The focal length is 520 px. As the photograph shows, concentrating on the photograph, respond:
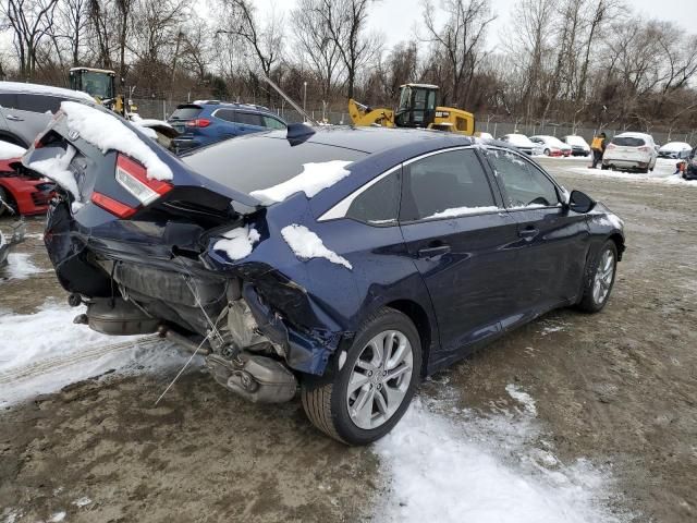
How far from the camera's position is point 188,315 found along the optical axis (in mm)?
2650

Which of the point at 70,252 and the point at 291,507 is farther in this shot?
the point at 70,252

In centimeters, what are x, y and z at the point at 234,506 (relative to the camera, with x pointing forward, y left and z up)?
(225, 49, -106)

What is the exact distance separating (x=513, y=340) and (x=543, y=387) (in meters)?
0.72

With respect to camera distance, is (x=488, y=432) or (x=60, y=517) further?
(x=488, y=432)

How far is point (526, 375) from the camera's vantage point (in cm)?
360

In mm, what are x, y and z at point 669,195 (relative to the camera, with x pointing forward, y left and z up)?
(15789, -9754, 2004)

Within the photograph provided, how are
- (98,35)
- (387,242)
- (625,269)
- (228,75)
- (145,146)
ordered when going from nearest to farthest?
(145,146) < (387,242) < (625,269) < (98,35) < (228,75)

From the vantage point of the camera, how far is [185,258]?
2352mm

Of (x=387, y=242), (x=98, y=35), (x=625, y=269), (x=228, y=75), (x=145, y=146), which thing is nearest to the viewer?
(x=145, y=146)

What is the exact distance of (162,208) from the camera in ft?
7.04

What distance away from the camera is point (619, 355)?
4.04 metres

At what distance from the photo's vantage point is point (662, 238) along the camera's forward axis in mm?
9070

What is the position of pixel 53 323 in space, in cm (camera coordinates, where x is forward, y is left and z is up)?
(386, 219, -46)

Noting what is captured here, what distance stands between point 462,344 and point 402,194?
3.37 ft

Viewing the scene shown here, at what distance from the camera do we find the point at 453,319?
304 centimetres

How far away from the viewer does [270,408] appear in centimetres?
302

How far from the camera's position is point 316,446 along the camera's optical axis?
106 inches

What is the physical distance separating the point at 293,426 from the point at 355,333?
31.6 inches

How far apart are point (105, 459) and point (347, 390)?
1.22 m

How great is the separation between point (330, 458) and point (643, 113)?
70508mm

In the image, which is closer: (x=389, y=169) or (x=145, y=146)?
(x=145, y=146)

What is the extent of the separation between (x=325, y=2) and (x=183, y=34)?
13144 mm
